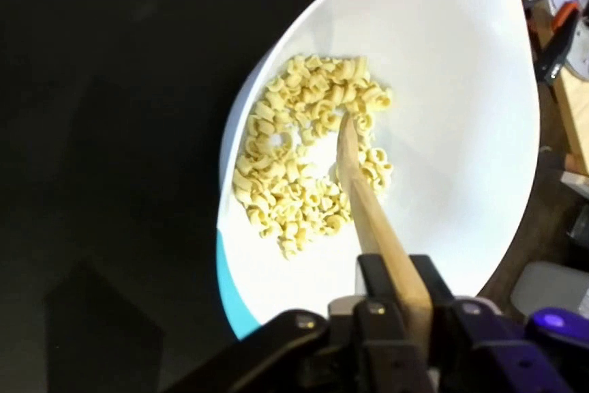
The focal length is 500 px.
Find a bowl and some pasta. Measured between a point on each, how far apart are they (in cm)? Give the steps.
Bowl: at (455, 121), depth: about 46.1 cm
Pasta: at (283, 183), depth: about 47.4 cm
Gap across the image: about 16.8 cm
Depth gap = 47.4 - 46.1 = 1.3 cm
Straight-line distance = sqrt(gap across the image^2 + depth gap^2) = sqrt(16.8^2 + 1.3^2) = 16.9 cm
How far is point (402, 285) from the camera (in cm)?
14.5
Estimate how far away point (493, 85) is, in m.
0.421
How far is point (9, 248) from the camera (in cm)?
39.6
